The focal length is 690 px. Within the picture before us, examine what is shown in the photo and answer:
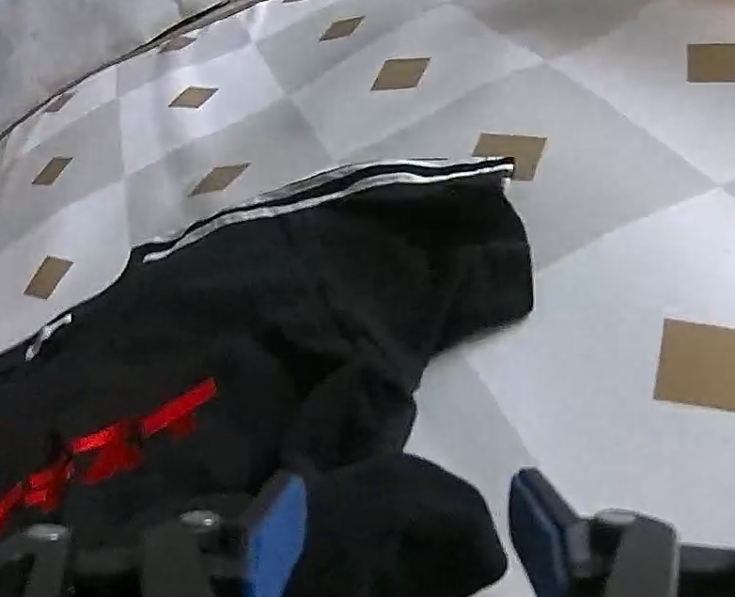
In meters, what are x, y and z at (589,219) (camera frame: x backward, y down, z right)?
(-0.359, -0.043, 0.118)

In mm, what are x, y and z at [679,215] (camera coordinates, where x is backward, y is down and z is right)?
(-342, -45, 163)

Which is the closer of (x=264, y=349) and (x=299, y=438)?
(x=299, y=438)

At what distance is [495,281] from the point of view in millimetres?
332

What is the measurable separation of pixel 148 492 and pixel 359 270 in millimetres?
159

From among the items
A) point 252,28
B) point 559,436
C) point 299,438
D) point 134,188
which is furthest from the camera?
point 252,28

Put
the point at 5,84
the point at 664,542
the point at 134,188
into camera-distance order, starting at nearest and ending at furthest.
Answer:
1. the point at 664,542
2. the point at 134,188
3. the point at 5,84

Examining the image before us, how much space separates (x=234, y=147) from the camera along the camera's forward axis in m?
0.606

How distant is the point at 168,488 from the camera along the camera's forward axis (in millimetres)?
325

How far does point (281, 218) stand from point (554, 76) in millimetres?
215

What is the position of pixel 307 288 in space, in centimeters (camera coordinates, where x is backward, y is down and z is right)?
(-38.1, -0.6, -3.2)

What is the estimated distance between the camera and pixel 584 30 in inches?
19.55

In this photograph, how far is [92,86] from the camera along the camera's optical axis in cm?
82.2

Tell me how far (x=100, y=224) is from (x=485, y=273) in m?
0.388

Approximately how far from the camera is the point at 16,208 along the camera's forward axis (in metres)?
0.672

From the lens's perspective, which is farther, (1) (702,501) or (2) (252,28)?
(2) (252,28)

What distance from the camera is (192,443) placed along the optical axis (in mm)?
340

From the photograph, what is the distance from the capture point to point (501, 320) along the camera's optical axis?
32.9 centimetres

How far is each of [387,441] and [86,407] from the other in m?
0.189

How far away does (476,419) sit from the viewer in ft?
0.984

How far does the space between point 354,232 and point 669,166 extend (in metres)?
0.184

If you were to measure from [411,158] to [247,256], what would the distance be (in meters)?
0.125

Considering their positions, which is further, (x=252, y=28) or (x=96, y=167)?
(x=252, y=28)
